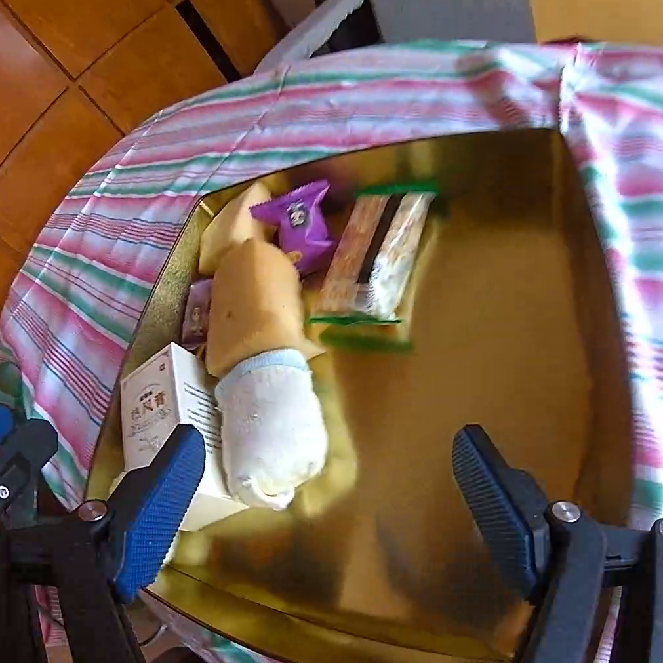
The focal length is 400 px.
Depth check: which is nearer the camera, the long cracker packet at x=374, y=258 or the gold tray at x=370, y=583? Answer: The nearer one is the gold tray.
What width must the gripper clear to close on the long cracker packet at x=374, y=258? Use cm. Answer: The long cracker packet at x=374, y=258: about 4.9 cm.
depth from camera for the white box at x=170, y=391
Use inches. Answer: 8.2 in or so.
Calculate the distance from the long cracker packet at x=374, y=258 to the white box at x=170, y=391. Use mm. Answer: About 139 mm, straight-line.
